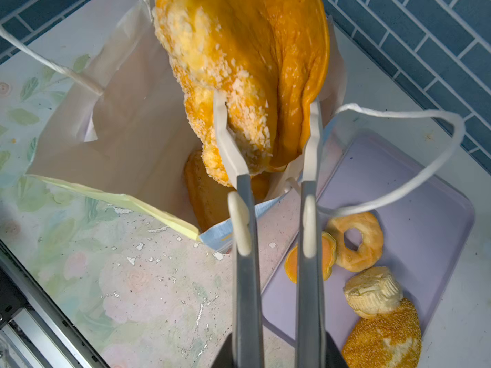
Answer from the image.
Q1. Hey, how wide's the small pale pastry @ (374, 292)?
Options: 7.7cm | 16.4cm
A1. 7.7cm

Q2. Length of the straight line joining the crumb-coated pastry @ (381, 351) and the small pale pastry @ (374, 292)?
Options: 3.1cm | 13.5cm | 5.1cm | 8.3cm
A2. 8.3cm

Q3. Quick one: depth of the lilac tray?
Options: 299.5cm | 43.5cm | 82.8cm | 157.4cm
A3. 43.5cm

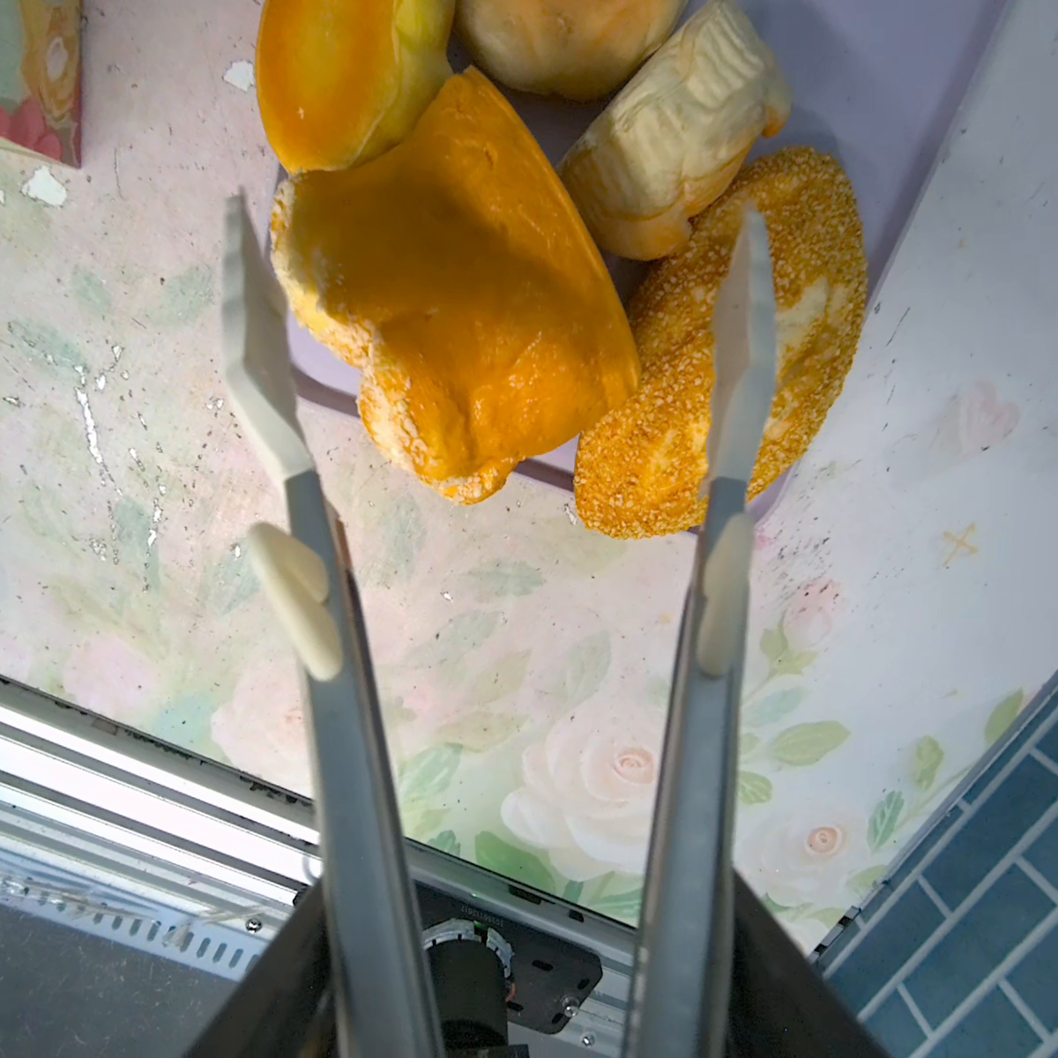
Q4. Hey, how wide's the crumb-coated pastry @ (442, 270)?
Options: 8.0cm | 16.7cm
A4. 8.0cm

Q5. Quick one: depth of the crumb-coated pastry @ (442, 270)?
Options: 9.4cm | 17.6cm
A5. 17.6cm

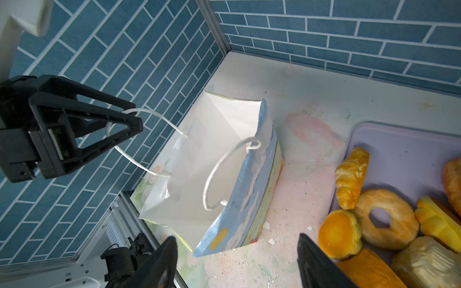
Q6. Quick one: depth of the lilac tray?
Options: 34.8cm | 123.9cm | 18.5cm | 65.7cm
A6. 34.8cm

